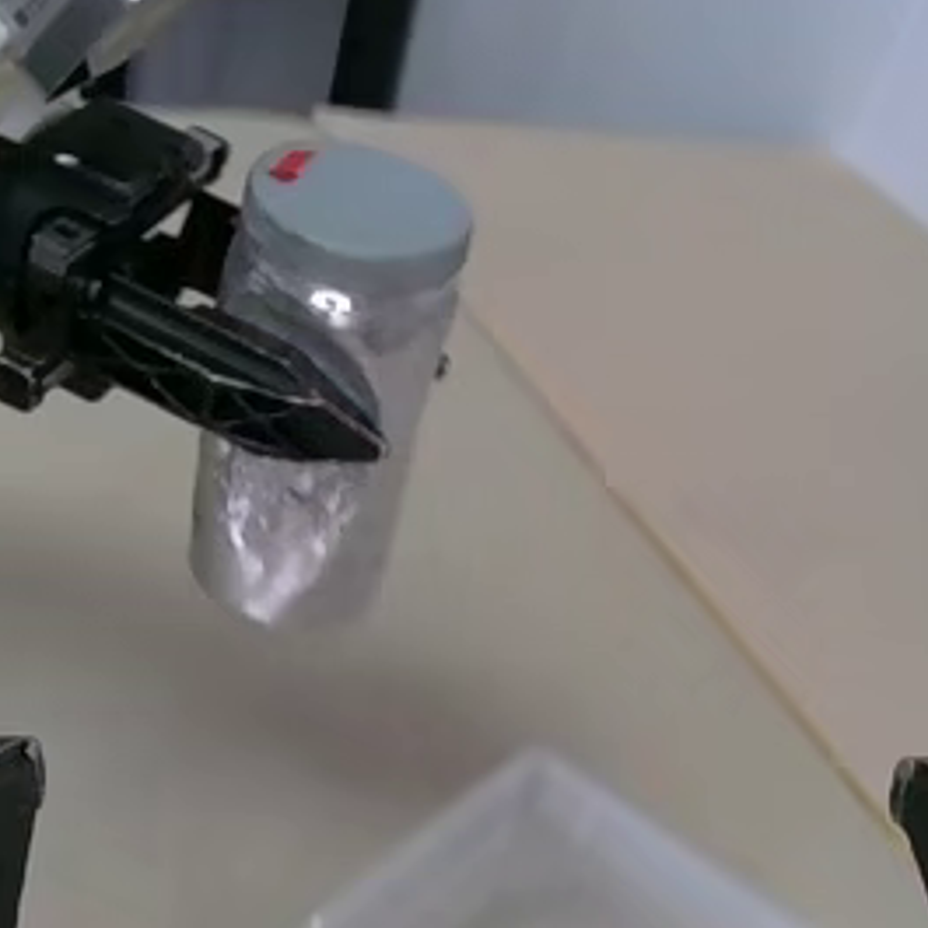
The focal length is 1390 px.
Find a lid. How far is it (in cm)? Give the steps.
Pixel: (362, 215)
Edge pixels: (248, 178), (467, 251)
Size in the image = sqrt((467 - 248)^2 + (251 - 178)^2) = 231 px
Physical size ≈ 5.1 cm
Depth = focal length * physical size / size in the image = 1390 * 5.1 / 231 = 30.7 cm
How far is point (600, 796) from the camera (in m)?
0.394
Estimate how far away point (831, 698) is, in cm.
47.3
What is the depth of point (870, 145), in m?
0.917
